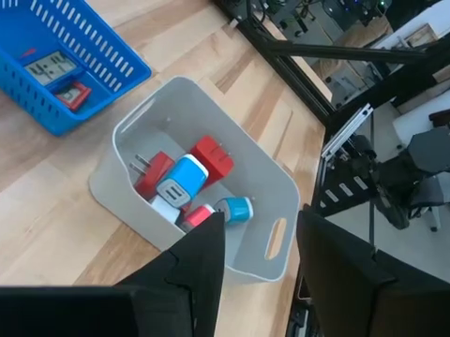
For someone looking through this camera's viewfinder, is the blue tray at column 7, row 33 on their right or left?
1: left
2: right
1
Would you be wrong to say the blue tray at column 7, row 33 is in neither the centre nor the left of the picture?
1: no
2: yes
2
